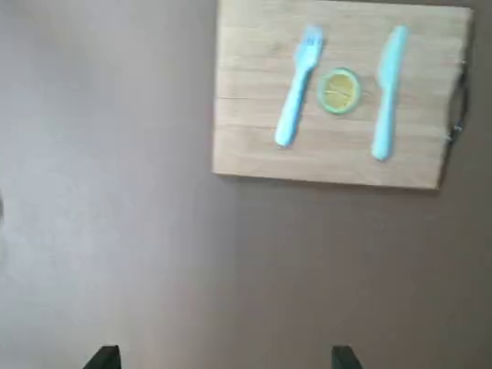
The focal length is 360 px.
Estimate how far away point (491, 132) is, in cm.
50.9
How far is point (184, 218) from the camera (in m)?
0.58
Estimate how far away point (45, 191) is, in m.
0.58
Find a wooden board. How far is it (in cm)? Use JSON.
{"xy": [261, 31], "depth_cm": 49.1}
